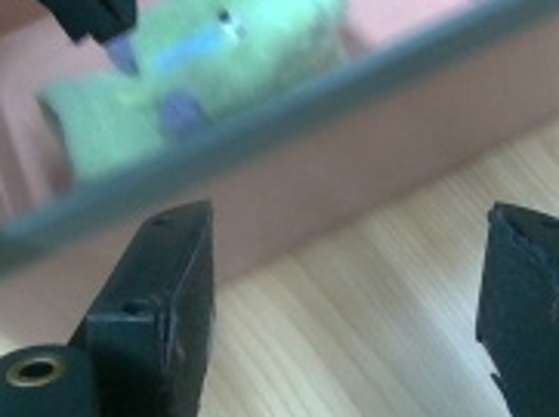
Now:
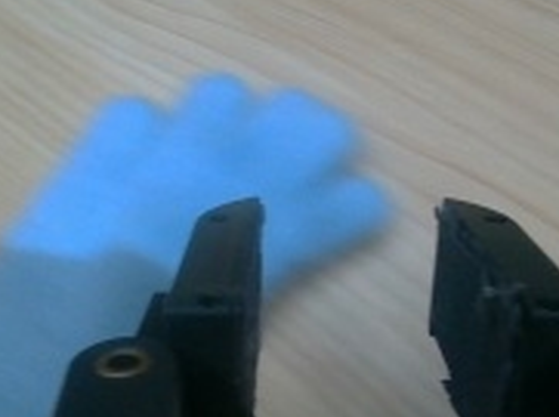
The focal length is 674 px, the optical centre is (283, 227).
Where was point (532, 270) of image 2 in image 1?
on the gripper
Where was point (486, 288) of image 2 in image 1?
on the gripper
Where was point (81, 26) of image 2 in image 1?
out of view
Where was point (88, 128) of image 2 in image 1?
out of view
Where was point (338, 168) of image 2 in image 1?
out of view
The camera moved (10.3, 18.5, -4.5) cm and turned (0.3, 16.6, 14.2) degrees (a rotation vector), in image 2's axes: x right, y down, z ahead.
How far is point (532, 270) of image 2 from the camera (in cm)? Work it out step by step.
Same point in image 1: it moves with the camera, so can't triangulate
Estimated depth ≈ 8.2 cm
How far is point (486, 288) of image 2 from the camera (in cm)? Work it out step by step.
Same point in image 1: it moves with the camera, so can't triangulate
Estimated depth ≈ 8.5 cm
